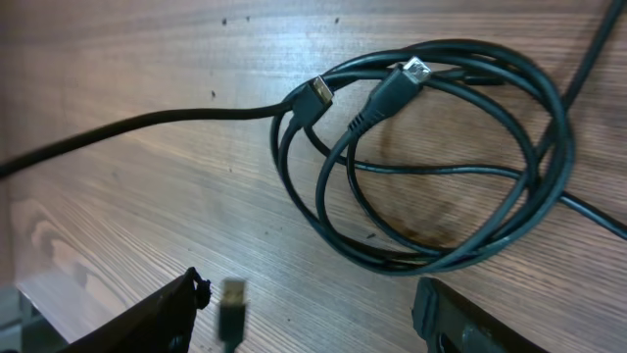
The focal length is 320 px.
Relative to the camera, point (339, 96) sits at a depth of 24.1 centimeters.
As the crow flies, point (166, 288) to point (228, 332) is 9.2 centimeters.
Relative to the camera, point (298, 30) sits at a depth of 25.6 centimeters.
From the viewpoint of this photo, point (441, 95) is 20.5 centimeters away.
